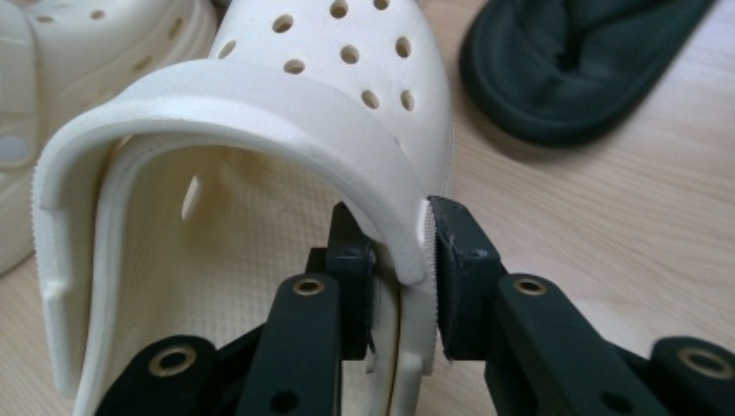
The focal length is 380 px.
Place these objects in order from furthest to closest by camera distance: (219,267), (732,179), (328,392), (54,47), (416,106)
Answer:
(54,47) > (732,179) > (219,267) > (416,106) > (328,392)

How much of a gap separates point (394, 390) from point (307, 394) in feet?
0.15

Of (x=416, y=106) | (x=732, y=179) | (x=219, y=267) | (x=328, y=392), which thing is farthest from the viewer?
(x=732, y=179)

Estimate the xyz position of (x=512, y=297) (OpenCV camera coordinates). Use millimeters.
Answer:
(26, 16, 68)

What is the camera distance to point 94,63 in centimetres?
23.0

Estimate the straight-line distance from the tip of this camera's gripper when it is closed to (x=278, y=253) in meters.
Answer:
0.08

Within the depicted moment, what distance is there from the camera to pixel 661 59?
0.20 meters

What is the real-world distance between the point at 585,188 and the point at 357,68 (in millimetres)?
158

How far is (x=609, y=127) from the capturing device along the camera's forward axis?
20.0 centimetres

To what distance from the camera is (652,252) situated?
0.18 metres

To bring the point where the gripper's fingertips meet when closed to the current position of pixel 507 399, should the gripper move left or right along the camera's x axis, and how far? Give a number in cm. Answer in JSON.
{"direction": "right", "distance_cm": 1.7}

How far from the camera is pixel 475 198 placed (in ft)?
0.69

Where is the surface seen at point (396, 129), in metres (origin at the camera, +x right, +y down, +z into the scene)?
(0.008, -0.020, 0.099)

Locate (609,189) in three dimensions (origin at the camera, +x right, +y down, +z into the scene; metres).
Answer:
(0.129, -0.009, 0.199)

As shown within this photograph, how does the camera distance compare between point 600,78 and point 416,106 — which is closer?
point 416,106

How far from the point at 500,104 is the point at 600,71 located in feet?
0.20

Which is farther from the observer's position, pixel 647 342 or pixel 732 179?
pixel 732 179

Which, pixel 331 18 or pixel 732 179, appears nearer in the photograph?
pixel 331 18

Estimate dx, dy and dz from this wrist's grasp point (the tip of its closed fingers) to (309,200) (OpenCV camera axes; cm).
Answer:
(-3.6, -1.0, 6.5)

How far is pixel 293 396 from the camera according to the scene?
0.05 m

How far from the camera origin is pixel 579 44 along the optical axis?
202mm

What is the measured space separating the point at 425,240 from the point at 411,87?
0.05m

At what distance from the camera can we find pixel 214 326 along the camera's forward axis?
15.5cm

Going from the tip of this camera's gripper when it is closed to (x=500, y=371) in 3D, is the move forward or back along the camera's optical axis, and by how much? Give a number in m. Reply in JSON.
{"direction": "back", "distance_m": 0.040}

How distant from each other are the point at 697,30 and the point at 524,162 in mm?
141

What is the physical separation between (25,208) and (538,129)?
306 mm

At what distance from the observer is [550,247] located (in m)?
0.19
